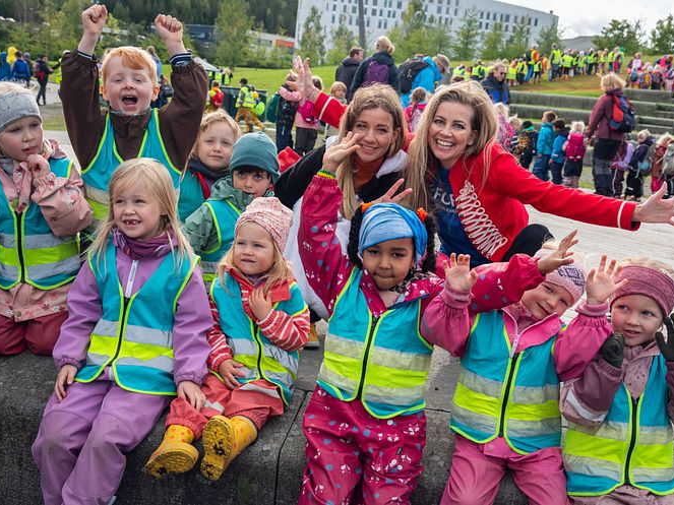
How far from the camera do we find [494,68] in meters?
13.3

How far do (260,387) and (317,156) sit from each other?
1.35m

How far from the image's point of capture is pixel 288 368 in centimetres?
302

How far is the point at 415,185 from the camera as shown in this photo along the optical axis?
3.40m

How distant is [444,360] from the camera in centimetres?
380

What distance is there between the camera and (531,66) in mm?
35633

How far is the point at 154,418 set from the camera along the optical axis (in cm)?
280

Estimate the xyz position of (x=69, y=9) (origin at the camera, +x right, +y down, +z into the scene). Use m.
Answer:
(-27.49, -24.99, 66.53)

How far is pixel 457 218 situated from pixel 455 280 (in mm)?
1082

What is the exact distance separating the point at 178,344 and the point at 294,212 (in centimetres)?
131

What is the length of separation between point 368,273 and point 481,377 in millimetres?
643

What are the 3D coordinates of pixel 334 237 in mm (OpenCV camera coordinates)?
(-9, -69, 2894)

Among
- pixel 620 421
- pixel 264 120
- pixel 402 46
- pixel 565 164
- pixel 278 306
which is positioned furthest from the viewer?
pixel 402 46

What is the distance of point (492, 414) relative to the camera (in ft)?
8.55

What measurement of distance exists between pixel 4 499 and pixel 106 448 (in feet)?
2.86

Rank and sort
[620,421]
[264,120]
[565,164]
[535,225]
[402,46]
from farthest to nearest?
1. [402,46]
2. [264,120]
3. [565,164]
4. [535,225]
5. [620,421]

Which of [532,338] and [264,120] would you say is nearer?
[532,338]

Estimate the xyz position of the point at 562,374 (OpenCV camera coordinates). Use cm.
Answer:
(91, 49, 257)

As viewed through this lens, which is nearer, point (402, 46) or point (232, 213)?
point (232, 213)

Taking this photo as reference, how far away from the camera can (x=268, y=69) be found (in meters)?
73.8

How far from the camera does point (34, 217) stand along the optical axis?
10.5 ft

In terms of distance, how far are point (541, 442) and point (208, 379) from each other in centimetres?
147

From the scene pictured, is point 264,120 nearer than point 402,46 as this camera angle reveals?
Yes
